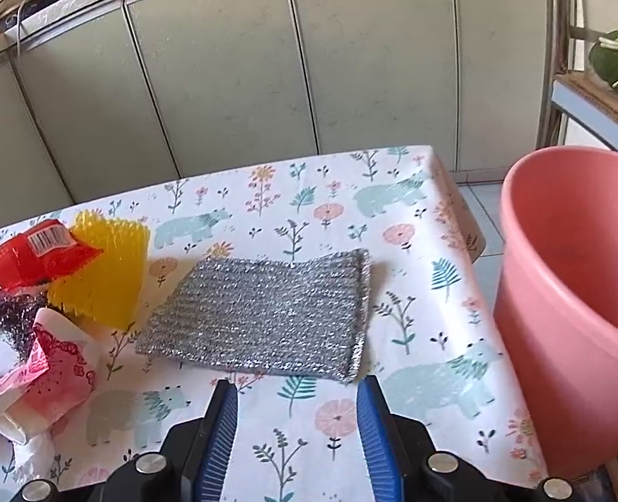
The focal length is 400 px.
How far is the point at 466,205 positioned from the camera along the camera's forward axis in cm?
38.7

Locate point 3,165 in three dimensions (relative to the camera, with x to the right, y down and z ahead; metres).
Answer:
(-0.776, -0.243, 0.776)

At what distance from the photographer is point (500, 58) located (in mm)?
873

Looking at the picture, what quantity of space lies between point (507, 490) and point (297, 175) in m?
0.299

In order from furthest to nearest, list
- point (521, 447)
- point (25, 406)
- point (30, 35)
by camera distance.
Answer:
point (30, 35)
point (25, 406)
point (521, 447)

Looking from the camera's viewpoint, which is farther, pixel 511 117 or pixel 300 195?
pixel 511 117

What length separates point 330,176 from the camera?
333 mm

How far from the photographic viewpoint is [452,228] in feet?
0.859

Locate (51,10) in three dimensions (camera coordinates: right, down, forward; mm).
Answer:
(-641, -637, 711)

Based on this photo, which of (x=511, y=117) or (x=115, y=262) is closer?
(x=115, y=262)

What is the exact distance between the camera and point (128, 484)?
0.063 m

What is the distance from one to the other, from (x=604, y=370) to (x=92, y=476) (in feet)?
0.902

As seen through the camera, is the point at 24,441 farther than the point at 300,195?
No

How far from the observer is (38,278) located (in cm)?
17.9

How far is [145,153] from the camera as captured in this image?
1.026 meters

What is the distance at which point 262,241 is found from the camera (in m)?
0.290

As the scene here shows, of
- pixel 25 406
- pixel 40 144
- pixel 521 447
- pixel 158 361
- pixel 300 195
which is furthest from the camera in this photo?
pixel 40 144

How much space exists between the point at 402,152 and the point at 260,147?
30.03 inches

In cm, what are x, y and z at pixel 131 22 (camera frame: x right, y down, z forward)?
(-42.6, -57.4, 78.6)

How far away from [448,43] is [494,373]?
944 millimetres

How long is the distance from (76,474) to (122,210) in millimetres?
251

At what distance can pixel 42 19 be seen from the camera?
0.719m
